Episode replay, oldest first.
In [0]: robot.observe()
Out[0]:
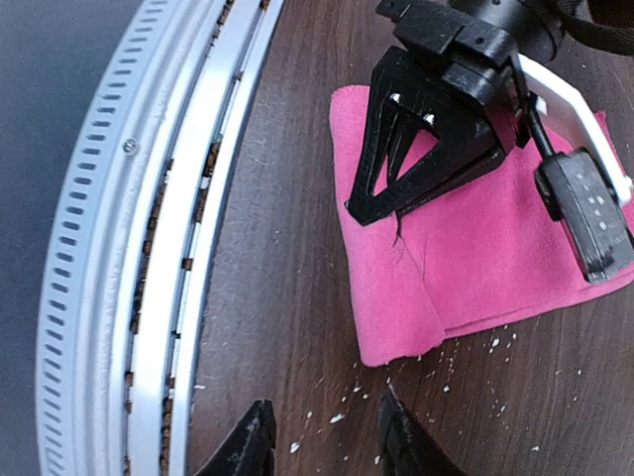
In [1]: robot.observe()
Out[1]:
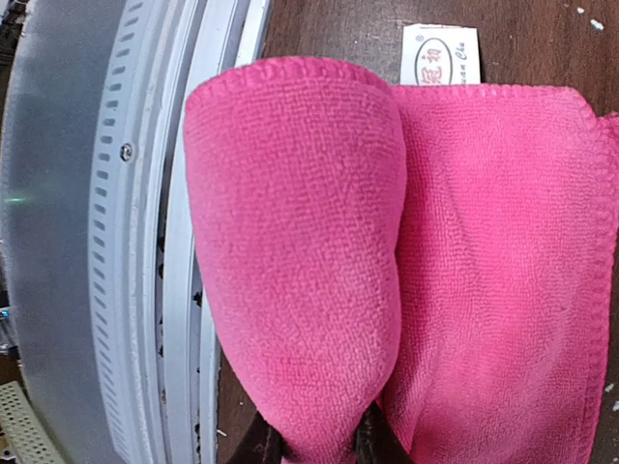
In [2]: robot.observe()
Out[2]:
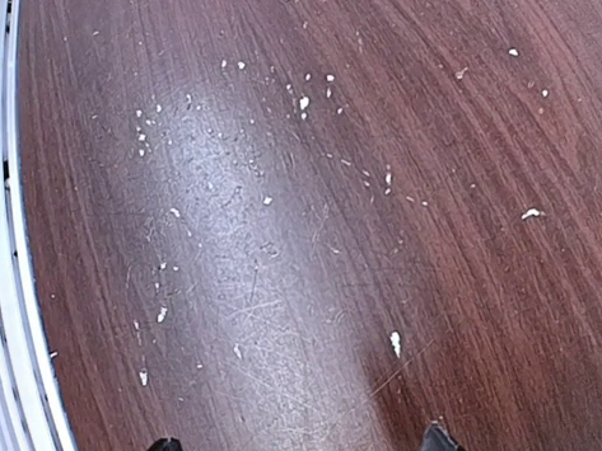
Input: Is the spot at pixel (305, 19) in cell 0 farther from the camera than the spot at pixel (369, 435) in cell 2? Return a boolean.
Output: True
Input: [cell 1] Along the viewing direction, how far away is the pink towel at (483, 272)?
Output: 0.081 m
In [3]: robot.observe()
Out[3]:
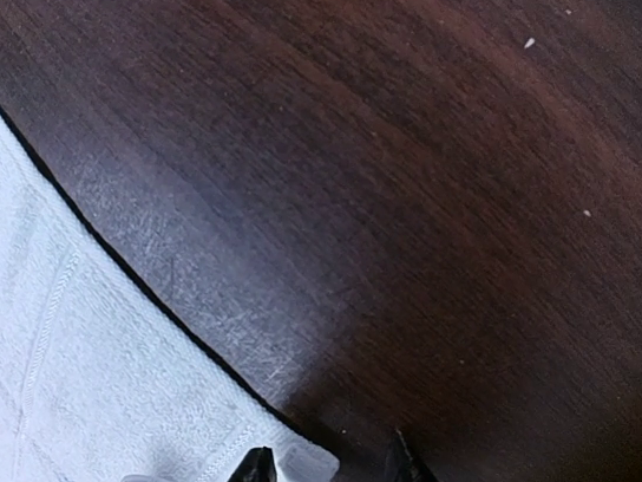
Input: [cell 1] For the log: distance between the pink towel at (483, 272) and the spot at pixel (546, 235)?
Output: 0.021 m
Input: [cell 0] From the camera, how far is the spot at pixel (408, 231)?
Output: 0.184 m
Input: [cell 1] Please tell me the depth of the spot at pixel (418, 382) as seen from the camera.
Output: 0.086 m
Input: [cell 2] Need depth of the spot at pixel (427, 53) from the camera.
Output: 0.163 m
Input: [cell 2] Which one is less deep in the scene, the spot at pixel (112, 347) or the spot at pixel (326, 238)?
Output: The spot at pixel (326, 238)
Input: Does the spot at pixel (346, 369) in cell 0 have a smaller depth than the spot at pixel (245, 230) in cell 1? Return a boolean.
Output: False
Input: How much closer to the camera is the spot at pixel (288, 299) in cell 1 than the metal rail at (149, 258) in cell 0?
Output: 0.134 m
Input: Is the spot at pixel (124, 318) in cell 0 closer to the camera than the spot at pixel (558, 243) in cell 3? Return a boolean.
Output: False
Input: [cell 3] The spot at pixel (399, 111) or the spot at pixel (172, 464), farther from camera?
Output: The spot at pixel (172, 464)
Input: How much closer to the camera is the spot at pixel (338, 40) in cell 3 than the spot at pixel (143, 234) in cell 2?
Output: 0.117 m
